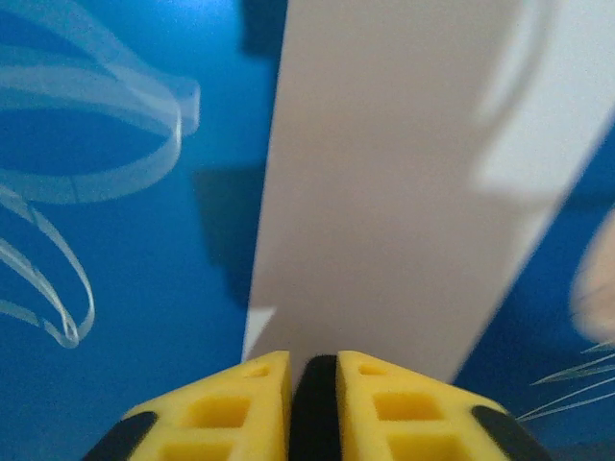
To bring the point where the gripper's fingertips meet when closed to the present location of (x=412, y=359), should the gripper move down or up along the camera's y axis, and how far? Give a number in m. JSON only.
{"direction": "down", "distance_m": 0.035}

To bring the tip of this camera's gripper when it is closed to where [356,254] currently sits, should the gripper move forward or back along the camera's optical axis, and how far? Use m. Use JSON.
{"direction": "forward", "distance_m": 0.068}

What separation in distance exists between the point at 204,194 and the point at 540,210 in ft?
0.447

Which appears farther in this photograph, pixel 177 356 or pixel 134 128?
pixel 177 356

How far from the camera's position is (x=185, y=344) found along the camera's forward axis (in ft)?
0.605

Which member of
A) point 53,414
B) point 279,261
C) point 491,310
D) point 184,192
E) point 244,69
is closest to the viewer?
point 244,69

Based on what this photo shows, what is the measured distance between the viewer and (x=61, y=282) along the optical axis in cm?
15.8

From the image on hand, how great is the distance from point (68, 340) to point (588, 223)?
9.50 inches

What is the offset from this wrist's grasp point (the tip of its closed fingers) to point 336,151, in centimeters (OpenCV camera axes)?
(0.9, -6.3, 4.2)

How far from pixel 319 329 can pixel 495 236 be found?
9.1 cm

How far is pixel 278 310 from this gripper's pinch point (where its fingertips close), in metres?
0.084

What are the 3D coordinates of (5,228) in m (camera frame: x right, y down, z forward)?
(-0.115, -0.001, 0.142)

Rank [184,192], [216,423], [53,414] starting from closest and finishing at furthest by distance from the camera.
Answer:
[216,423]
[184,192]
[53,414]

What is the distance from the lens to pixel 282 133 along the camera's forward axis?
13.0cm

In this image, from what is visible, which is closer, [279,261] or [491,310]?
[279,261]

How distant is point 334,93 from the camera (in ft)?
0.407

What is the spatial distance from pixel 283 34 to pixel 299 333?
132mm

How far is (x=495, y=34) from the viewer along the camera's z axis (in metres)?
0.117

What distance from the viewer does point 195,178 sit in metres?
0.137

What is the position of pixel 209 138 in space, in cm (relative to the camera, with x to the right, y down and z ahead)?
(-3.4, -3.1, 12.9)

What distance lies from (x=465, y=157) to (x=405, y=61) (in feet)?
0.141

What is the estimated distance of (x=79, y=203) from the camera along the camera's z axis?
139mm

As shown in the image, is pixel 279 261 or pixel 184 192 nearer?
pixel 184 192

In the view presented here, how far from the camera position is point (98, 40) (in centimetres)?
11.1

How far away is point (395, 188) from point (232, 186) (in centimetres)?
6.2

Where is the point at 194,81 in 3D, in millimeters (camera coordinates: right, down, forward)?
(-36, -47, 119)

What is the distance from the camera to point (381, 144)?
0.135 metres
